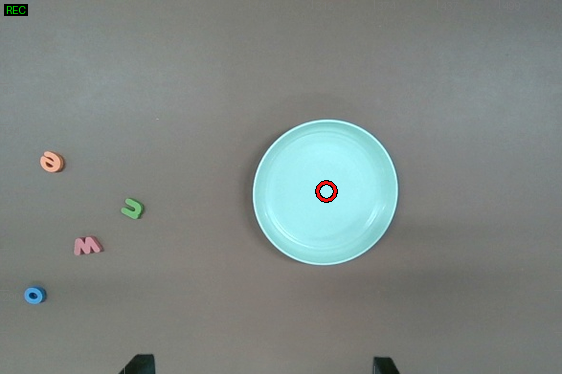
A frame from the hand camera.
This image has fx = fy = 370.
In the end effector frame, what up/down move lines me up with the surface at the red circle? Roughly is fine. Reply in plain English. Should be 3 inches up.
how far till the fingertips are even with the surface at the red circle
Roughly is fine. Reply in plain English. 14 inches in the pointing direction.
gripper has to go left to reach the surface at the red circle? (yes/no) No.
